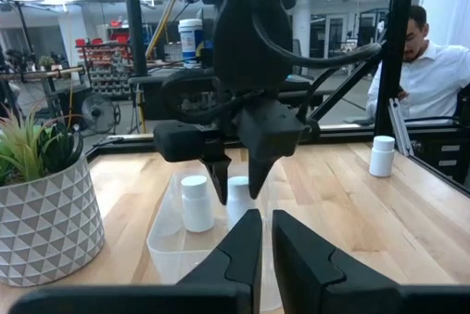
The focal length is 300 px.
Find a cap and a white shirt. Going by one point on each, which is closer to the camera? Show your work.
Cap: pixel (194, 184), depth ≈ 40.8 cm
White shirt: pixel (441, 72), depth ≈ 113.0 cm
Comparison: 40.8 < 113.0
Answer: cap
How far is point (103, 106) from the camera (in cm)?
385.0
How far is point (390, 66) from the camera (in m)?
0.69
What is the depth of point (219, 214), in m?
0.46
